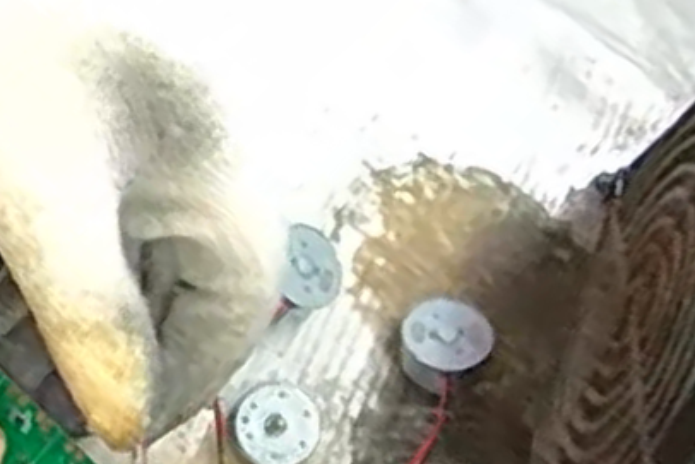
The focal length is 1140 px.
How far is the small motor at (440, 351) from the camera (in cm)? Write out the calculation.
Edge pixels: (403, 372), (485, 316)
Actual span ≈ 2.8 cm
Span in the image = √((485 - 403)² + (372 - 316)²) = 99 px
Distance from the camera = focal length × actual span / span in the image = 1140 × 2.8 / 99 = 32.2 cm
